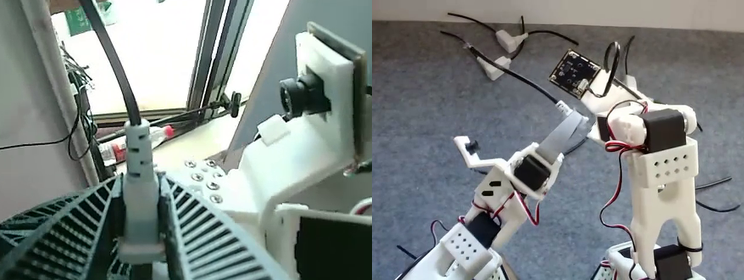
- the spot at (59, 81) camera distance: 62.1cm
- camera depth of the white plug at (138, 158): 12.6cm
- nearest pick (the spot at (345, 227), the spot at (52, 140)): The spot at (345, 227)
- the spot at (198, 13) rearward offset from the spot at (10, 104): 63.0cm
